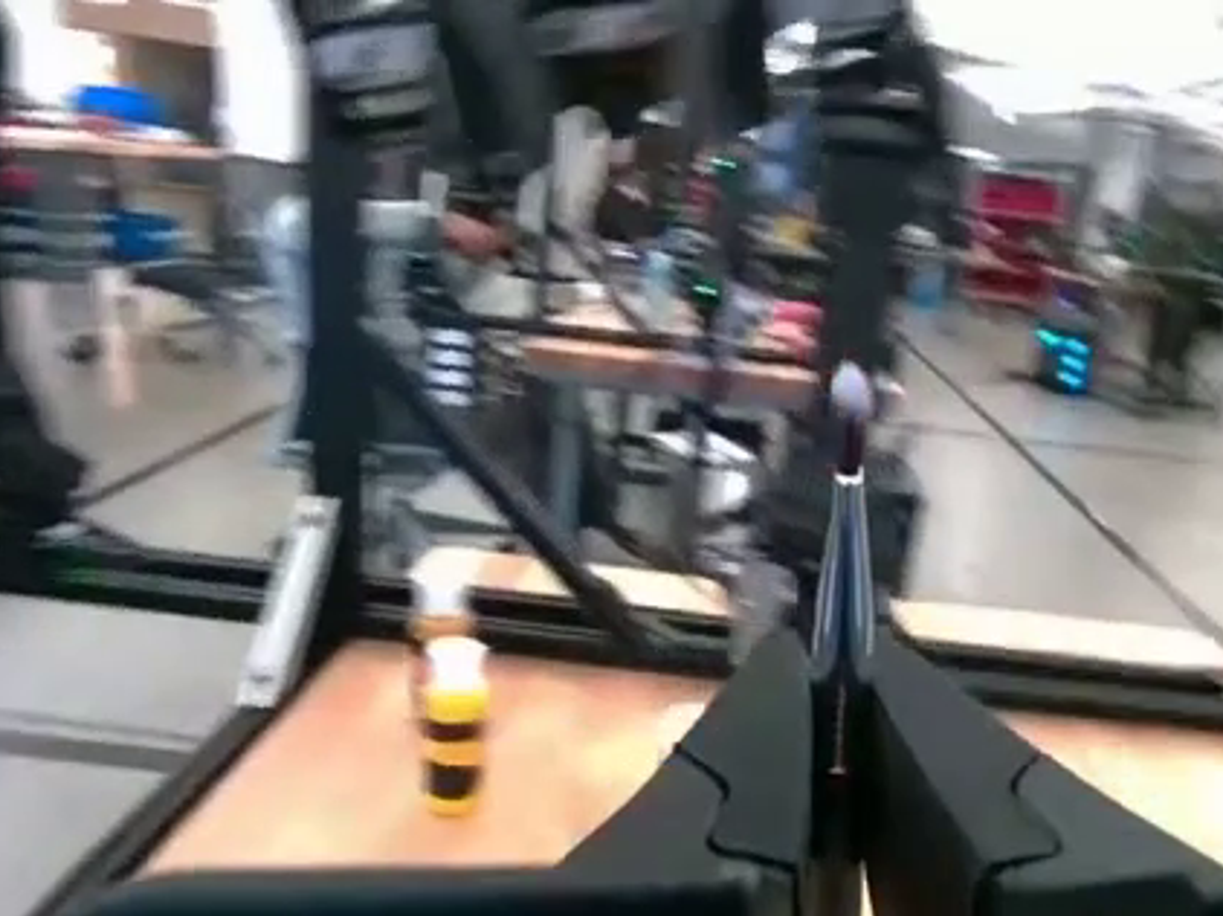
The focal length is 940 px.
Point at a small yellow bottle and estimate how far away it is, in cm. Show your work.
Location: (456, 694)
Opposite edges: (450, 816), (458, 639)
Apparent size = sqrt((458 - 450)^2 + (816 - 639)^2) = 177 px
Physical size: about 10.3 cm
Distance from the camera = focal length * physical size / apparent size = 940 * 10.3 / 177 = 54.7 cm
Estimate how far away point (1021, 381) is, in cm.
600.1
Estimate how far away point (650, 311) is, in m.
2.211
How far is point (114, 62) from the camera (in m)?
4.328
